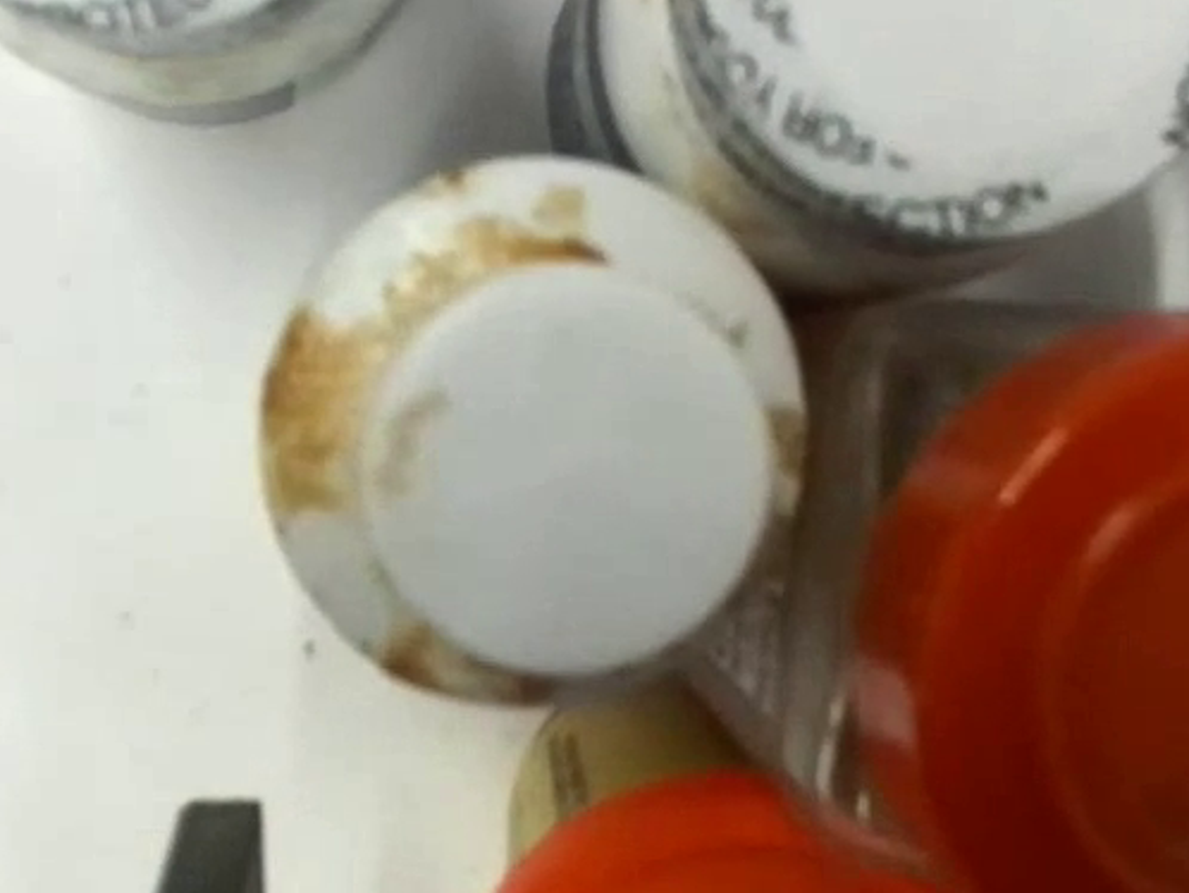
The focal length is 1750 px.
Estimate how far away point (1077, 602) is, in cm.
10.2
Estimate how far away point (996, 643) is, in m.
0.103
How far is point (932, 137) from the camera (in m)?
0.118
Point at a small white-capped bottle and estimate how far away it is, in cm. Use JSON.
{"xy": [533, 388], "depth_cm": 10.9}
